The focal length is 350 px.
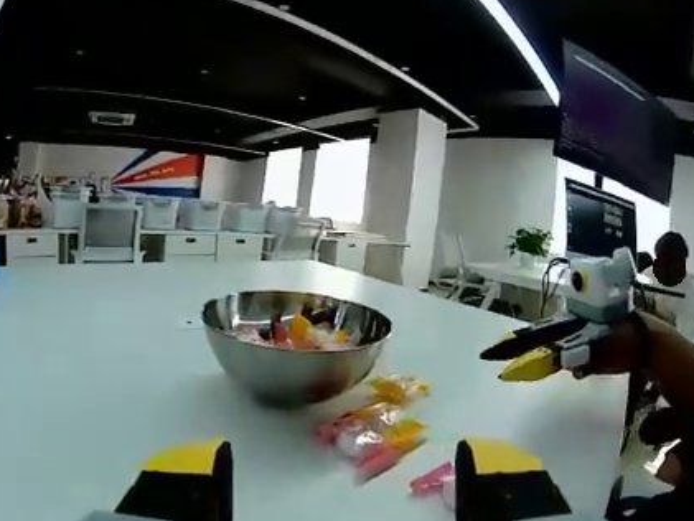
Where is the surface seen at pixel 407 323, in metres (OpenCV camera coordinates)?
(0.123, 0.127, 0.687)

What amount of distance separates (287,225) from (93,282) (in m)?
2.18

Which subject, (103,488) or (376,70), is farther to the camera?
(376,70)

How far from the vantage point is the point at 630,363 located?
0.29m

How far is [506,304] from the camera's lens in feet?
7.97

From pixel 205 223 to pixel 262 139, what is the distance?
4.25 metres

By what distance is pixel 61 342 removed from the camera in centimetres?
35.1

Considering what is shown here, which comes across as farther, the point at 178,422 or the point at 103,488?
the point at 178,422

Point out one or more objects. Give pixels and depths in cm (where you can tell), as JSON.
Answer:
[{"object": "white table", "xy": [22, 404]}, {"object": "steel bowl", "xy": [295, 371], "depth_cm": 27.2}, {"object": "monitor", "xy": [614, 124], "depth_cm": 73.7}]

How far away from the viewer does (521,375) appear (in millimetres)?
293

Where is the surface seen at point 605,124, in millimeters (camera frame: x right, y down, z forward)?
(739, -401, 736)

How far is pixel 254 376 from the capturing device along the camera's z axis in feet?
0.92

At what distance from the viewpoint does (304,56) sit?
3.44m

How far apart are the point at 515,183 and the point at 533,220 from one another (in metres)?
0.59

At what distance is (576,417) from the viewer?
0.33 metres

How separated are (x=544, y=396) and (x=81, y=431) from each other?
0.54 meters

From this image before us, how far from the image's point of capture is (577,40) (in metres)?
2.03

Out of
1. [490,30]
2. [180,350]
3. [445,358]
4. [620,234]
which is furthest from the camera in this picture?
[490,30]
